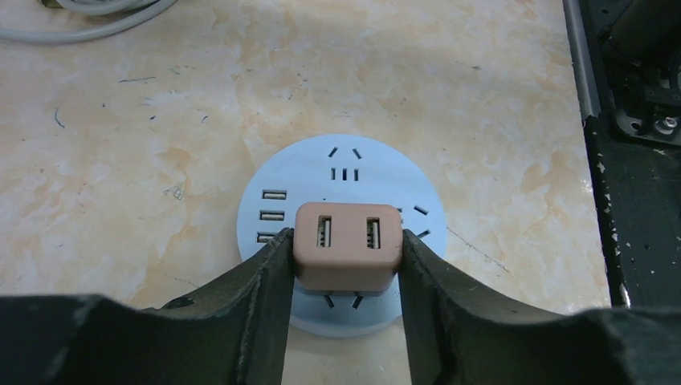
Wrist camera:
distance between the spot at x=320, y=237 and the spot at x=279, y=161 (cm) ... 7.8
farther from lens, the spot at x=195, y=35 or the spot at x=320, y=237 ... spot at x=195, y=35
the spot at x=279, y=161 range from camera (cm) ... 19.1
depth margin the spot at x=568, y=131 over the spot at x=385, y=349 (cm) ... 8.5
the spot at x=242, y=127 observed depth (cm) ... 23.6
